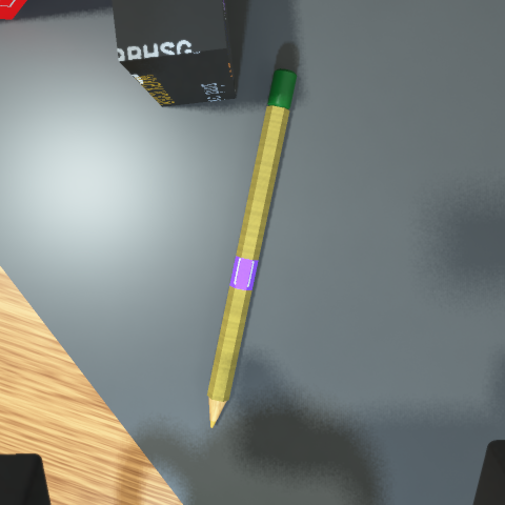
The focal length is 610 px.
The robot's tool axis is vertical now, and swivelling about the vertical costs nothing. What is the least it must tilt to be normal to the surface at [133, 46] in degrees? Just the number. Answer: 0
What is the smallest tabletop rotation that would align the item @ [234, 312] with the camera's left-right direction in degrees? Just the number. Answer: 78
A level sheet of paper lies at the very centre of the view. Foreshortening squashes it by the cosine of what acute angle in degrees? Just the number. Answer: 4
